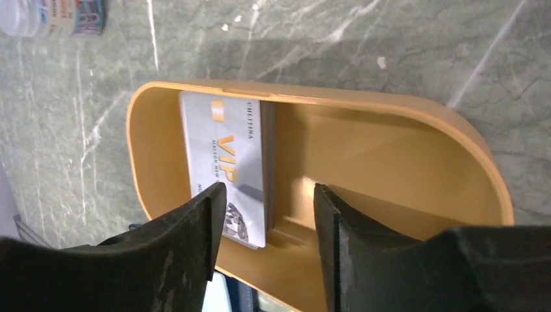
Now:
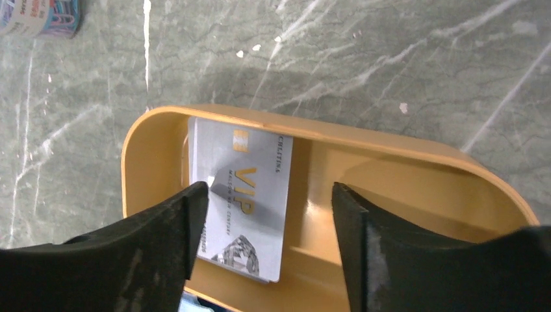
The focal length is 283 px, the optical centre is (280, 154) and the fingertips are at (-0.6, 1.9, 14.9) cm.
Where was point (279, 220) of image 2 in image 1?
[258, 187]
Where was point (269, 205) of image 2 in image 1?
[248, 172]
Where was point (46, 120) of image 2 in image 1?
[93, 109]
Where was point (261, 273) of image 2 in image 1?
[250, 239]
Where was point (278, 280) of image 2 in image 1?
[264, 246]
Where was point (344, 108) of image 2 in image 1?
[321, 70]
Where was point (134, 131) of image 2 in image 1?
[132, 109]
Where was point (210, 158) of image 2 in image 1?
[196, 129]
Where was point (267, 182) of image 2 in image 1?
[243, 149]
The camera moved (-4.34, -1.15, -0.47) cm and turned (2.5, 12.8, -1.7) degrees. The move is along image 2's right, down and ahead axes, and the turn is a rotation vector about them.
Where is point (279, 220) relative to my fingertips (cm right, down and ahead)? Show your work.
Match in image 1: (258, 187)
Lens distortion: small
Without the rotation = (258, 187) rotated by (-2.5, -12.8, 1.7) degrees = (191, 200)
Disparity in x = 191 - 279 = -88 px
Pixels from centre = 191 - 280 = -89 px
Depth = (focal length * move right - pixels from centre * move ahead) / disparity = (283 * (-4.34) - (-89) * (-0.47)) / (-88) = (-1228.22 - 41.83) / (-88) = -1270.05 / (-88) = 14.4 cm
Right of the camera = (x - centre x) * depth / focal length = (279 - 280) * 14.4 / 283 = -0.1 cm
Down from the camera = (y - centre y) * depth / focal length = (220 - 154) * 14.4 / 283 = 3.4 cm
From the fingertips = (right, down, depth) - fingertips = (-0.1, 3.4, 14.4) - (-0.6, 1.9, 14.9) = (0.5, 1.5, -0.5) cm
Between the fingers? yes
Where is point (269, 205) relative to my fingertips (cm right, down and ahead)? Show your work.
Match in image 1: (248, 172)
Lens distortion: small
Without the rotation = (248, 172) rotated by (-2.5, -12.8, 1.7) degrees = (180, 184)
Disparity in x = 180 - 269 = -89 px
Pixels from centre = 180 - 280 = -100 px
Depth = (focal length * move right - pixels from centre * move ahead) / disparity = (283 * (-4.34) - (-100) * (-0.47)) / (-89) = (-1228.22 - 47) / (-89) = -1275.22 / (-89) = 14.3 cm
Right of the camera = (x - centre x) * depth / focal length = (269 - 280) * 14.3 / 283 = -0.6 cm
Down from the camera = (y - centre y) * depth / focal length = (205 - 154) * 14.3 / 283 = 2.6 cm
From the fingertips = (right, down, depth) - fingertips = (-0.6, 2.6, 14.3) - (-0.6, 1.9, 14.9) = (0.0, 0.7, -0.6) cm
Between the fingers? yes
